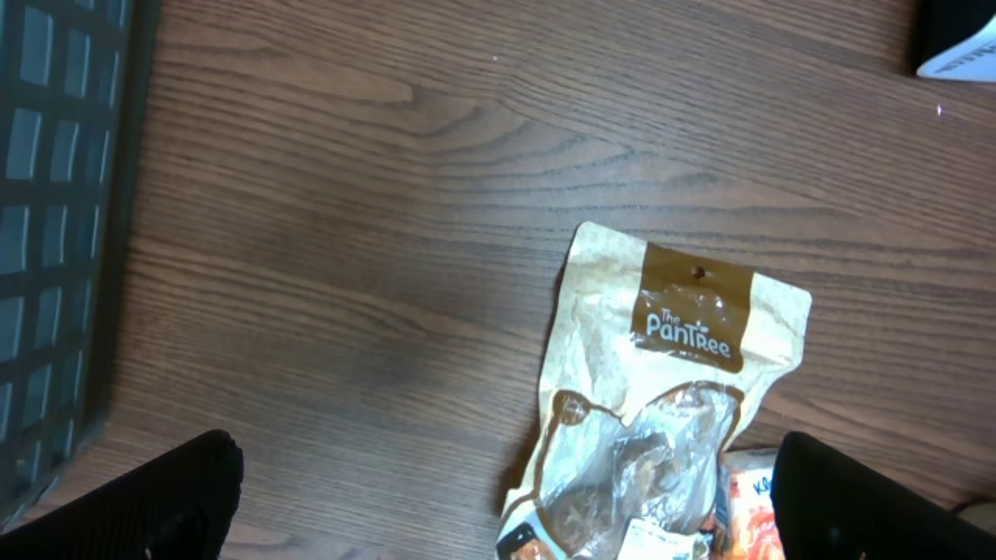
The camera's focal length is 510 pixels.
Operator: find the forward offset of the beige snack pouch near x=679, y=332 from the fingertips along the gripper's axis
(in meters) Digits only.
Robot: 0.177
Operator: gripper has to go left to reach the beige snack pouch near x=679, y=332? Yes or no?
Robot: no
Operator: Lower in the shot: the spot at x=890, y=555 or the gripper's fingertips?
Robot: the spot at x=890, y=555
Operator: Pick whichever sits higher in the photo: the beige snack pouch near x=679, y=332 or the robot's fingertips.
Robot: the beige snack pouch near x=679, y=332
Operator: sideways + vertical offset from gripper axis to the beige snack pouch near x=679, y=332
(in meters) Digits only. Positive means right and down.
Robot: [0.104, 0.081]
